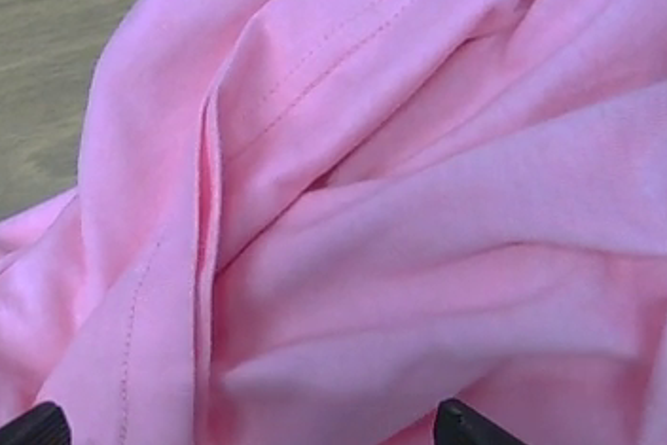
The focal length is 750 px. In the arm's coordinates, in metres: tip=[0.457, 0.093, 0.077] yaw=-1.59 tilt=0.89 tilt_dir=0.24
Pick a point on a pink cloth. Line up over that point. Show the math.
Pink cloth: pixel (504, 135)
Spot straight below the gripper: (283, 402)
Offset right in the picture: about 0.050 m
Offset up in the picture: about 0.059 m
Picture right, in the arm's axes = (cos(yaw), sin(yaw)) = (cos(-1.59), sin(-1.59)) = (-0.019, -1.000)
Picture up, in the arm's axes = (-sin(yaw), cos(yaw)) = (1.000, -0.019)
Move = offset right * picture right + offset up * picture up = 0.050 * (-0.019, -1.000) + 0.059 * (1.000, -0.019) = (0.058, -0.051) m
Goal = tip + move = (0.457, 0.093) + (0.058, -0.051) = (0.515, 0.042) m
Length of the move = sqrt(0.058^2 + (-0.051)^2) = 0.077 m
Lined up to begin with (within 0.02 m)? 0.077 >= 0.02, so no
